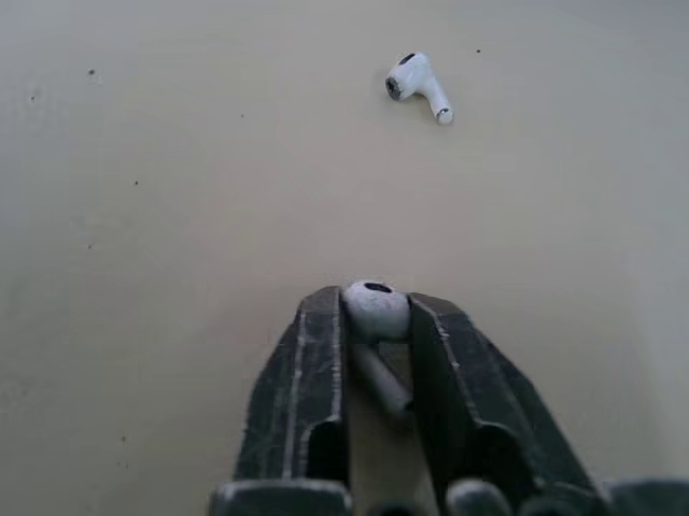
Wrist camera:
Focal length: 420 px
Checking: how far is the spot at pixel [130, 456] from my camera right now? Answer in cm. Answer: 8.2
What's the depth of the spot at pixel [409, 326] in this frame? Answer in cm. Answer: 9.2
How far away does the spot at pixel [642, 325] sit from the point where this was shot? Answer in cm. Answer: 11.0
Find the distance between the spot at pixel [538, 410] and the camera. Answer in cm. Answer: 6.2
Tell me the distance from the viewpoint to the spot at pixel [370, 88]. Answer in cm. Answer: 14.7
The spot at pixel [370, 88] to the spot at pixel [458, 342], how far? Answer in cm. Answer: 10.6
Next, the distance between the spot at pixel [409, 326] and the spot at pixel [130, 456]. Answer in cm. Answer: 6.1
